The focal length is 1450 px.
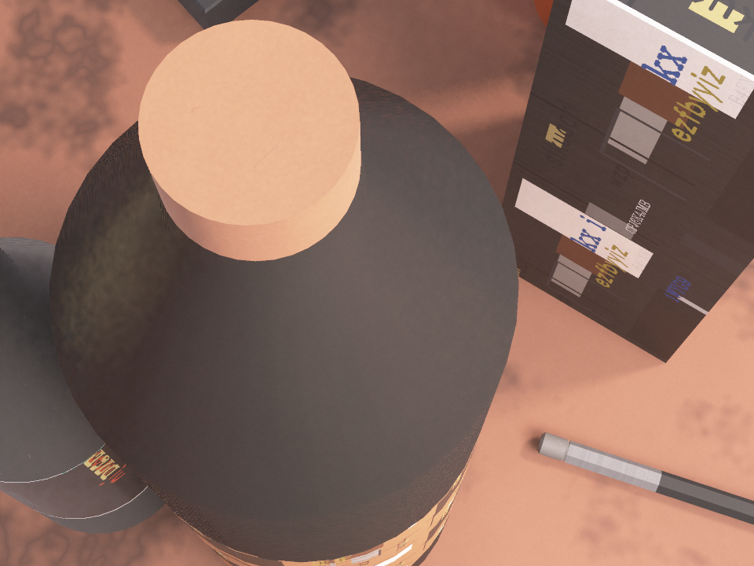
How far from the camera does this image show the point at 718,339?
50.8 centimetres

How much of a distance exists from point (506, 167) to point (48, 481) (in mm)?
218

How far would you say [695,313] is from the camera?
1.465 feet

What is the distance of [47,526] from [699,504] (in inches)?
8.66

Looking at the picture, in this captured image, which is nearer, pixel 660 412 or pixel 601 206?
pixel 601 206

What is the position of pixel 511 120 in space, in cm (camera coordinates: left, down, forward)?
(-4.9, -6.0, 53.1)

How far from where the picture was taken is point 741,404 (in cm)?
50.1

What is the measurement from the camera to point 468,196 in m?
0.26

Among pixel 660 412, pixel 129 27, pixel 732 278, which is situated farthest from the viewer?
pixel 129 27

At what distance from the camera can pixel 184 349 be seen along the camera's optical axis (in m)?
0.23

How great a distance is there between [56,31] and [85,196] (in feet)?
0.96

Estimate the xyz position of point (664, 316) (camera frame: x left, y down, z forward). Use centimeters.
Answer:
(-9.2, 1.1, 46.4)

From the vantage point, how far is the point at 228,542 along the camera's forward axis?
318mm

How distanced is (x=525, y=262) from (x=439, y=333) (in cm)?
25.5

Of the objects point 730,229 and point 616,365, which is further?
point 616,365

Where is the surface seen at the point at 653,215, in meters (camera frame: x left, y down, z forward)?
(-0.076, -0.019, 0.400)

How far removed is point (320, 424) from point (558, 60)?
0.478 feet

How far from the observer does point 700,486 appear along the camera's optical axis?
486mm

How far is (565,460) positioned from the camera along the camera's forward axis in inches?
19.32

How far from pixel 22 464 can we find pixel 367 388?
0.484 feet

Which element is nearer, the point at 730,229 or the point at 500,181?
the point at 730,229

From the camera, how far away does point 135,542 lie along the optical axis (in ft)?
1.60

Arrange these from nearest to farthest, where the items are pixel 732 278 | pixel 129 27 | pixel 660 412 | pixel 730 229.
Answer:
1. pixel 730 229
2. pixel 732 278
3. pixel 660 412
4. pixel 129 27
